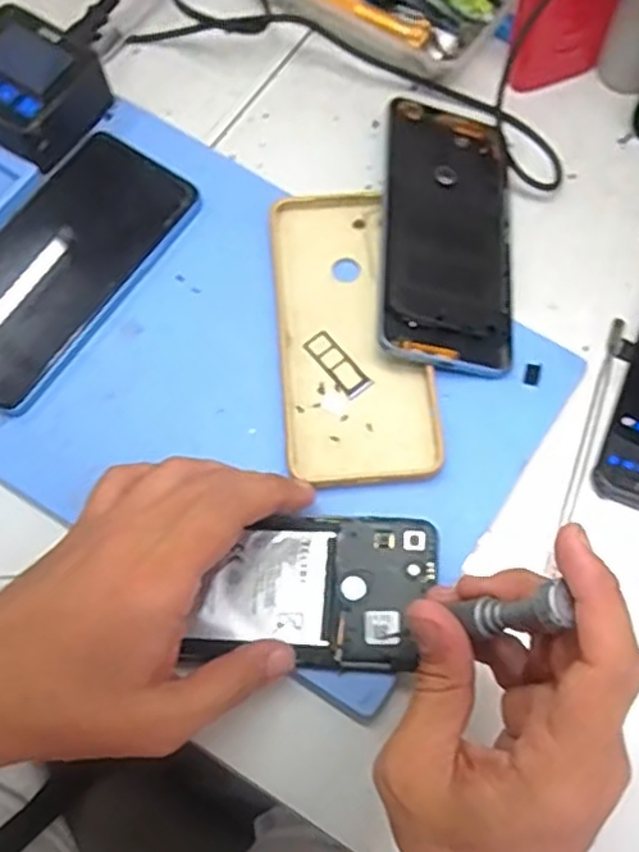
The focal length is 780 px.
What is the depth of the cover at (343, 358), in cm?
41.5
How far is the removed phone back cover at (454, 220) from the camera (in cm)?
43.0
